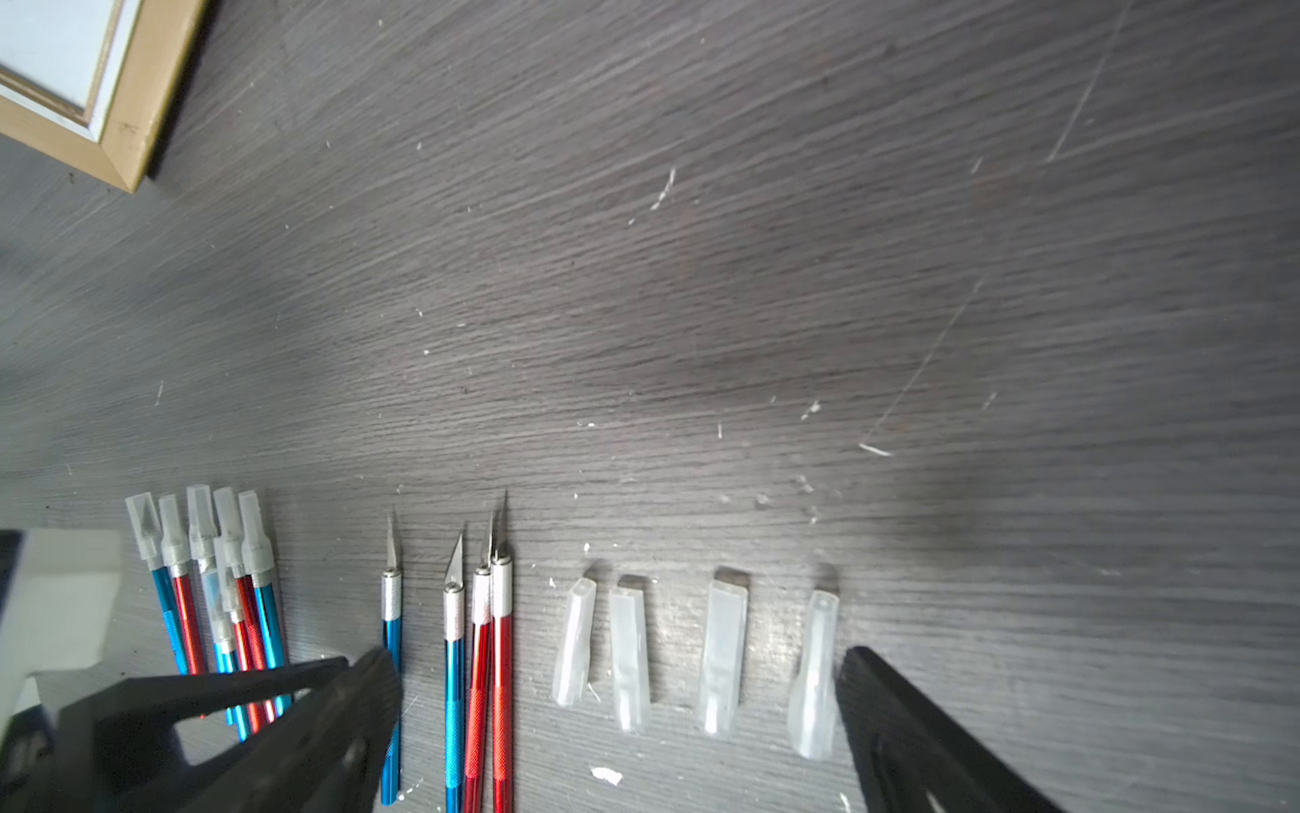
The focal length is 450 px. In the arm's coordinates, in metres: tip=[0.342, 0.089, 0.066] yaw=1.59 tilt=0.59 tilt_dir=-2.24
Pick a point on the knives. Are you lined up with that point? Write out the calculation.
Knives: pixel (502, 669)
Spot straight below the gripper: (711, 565)
Error right in the image ≈ -0.084 m
Error up in the image ≈ -0.056 m
Image right, in the arm's axes = (cos(yaw), sin(yaw)) = (cos(1.59), sin(1.59)) = (-0.019, 1.000)
Image up, in the arm's axes = (-sin(yaw), cos(yaw)) = (-1.000, -0.019)
Move = error right × image right + error up × image up = -0.084 × (-0.019, 1.000) + (-0.056) × (-1.000, -0.019) = (0.058, -0.083) m
New position = tip + move = (0.342, 0.089) + (0.058, -0.083) = (0.400, 0.006) m
Length of the move = √(0.058² + (-0.083)²) = 0.101 m
Lined up (within 0.02 m)? 0.101 ≥ 0.02, so no
